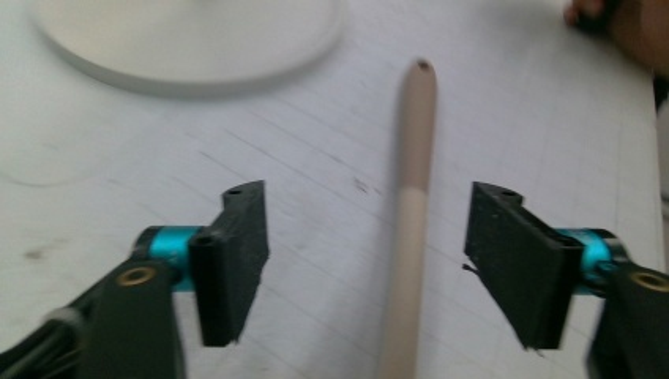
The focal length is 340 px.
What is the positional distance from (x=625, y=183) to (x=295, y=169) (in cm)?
21.1

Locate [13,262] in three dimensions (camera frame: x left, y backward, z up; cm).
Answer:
(13.2, -14.0, -3.0)

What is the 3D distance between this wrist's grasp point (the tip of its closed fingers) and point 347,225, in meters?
0.059

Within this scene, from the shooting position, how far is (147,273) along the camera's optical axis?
0.217 feet

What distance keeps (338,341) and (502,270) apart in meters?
0.080

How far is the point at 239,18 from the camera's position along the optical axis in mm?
236

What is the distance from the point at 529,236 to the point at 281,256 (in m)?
0.108

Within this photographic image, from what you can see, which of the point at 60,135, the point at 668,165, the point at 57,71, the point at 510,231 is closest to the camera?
the point at 510,231

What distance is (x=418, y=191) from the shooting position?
0.183 meters

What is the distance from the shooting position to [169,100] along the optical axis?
0.655 ft

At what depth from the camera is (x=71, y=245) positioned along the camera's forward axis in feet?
0.481

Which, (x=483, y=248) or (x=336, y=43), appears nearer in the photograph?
(x=483, y=248)

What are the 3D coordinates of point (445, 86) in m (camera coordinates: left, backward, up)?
(-0.080, -0.246, 0.075)

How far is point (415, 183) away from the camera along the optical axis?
18.4cm

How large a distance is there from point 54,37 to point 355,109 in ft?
0.601

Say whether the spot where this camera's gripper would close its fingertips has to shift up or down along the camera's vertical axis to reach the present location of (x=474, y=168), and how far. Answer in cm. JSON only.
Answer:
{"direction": "up", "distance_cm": 2.0}

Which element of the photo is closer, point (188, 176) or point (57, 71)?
point (188, 176)

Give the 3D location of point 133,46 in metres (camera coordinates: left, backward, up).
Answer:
(0.122, -0.206, 0.087)

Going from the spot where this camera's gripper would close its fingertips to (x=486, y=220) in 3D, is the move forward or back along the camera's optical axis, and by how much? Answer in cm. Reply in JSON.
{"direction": "back", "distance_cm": 1.9}

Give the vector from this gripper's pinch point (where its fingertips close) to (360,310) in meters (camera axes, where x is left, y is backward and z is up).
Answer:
(-0.002, -0.036, -0.045)

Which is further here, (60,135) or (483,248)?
(60,135)

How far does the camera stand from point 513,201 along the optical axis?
3.54 inches

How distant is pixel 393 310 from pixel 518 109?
0.588ft

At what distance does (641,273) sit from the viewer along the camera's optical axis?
0.216ft

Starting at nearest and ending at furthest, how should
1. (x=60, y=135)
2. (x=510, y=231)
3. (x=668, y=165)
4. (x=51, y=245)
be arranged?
(x=510, y=231)
(x=51, y=245)
(x=60, y=135)
(x=668, y=165)

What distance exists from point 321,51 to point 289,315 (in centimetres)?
16.9

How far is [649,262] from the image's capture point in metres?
0.187
